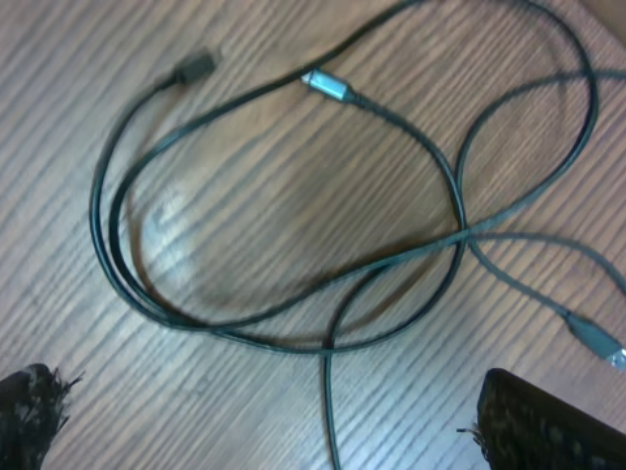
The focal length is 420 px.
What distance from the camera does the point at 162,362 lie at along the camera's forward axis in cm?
23.6

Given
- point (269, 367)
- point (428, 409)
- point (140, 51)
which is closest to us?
point (140, 51)

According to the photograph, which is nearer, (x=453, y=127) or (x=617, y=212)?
(x=453, y=127)

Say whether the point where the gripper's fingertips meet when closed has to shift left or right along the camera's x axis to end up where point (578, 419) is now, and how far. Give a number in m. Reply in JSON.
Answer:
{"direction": "right", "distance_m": 0.052}

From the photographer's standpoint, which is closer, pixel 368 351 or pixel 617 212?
pixel 368 351

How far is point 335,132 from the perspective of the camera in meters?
0.243

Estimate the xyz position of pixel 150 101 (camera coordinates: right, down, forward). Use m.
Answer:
(-0.089, -0.073, 0.223)

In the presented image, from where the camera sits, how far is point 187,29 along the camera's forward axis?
0.223m

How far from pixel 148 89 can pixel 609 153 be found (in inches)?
10.89

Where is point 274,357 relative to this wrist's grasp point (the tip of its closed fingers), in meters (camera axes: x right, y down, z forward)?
(-0.014, 0.037, 0.153)

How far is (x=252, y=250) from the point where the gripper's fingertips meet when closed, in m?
0.150

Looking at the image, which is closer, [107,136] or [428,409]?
[107,136]

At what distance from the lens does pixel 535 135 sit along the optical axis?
26.4 cm

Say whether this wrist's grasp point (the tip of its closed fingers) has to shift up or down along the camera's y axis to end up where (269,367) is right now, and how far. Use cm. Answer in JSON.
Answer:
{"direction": "down", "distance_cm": 4.3}

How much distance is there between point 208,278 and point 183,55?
124 millimetres

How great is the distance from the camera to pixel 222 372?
24.3 centimetres

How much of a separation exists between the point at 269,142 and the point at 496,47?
0.144 metres

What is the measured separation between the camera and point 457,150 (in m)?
0.256

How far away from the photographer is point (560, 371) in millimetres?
281

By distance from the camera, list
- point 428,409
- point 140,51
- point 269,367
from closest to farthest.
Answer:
1. point 140,51
2. point 269,367
3. point 428,409

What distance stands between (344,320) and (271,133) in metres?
0.116

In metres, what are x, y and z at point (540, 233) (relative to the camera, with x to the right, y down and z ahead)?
(0.138, -0.001, 0.270)

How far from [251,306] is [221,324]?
0.020m

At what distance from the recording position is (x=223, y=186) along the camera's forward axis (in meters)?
0.234

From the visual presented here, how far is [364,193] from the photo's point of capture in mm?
249

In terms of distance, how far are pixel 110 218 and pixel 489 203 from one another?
0.724 ft

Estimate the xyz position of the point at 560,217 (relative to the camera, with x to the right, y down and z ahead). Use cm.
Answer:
(15.0, -1.1, 27.1)
